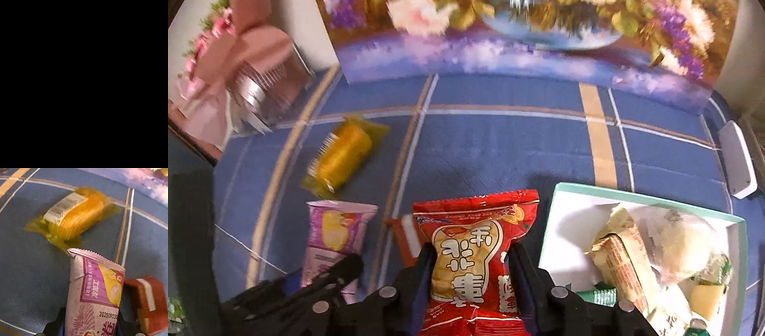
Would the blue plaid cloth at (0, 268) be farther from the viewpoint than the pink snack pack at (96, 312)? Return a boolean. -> True
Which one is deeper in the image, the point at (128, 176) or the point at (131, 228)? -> The point at (128, 176)
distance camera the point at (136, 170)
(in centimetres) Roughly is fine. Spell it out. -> Twenty-two centimetres
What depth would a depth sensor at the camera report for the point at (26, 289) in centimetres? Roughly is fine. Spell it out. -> Fourteen centimetres
